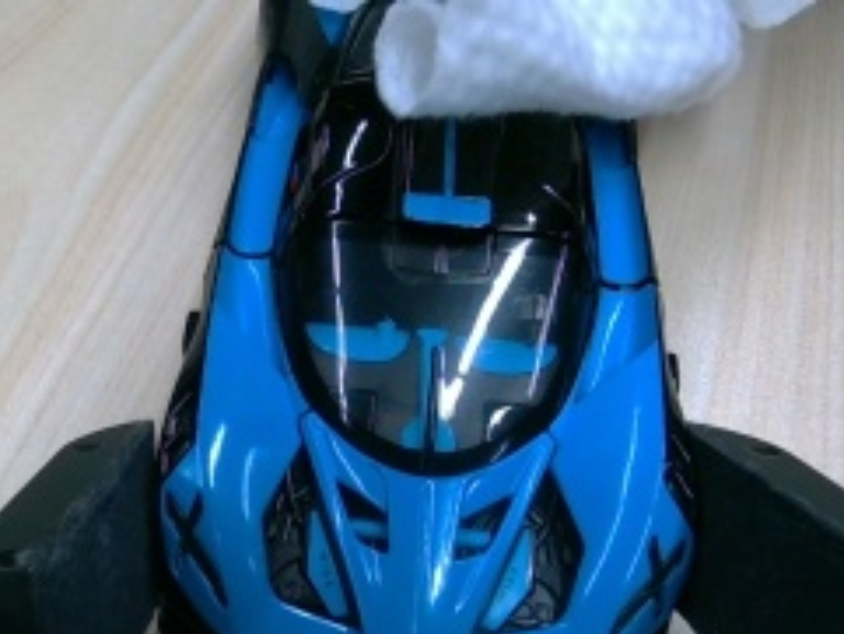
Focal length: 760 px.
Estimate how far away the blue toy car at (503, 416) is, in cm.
8.8
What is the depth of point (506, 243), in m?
0.098
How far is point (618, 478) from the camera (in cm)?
8.3
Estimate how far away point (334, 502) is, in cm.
8.2
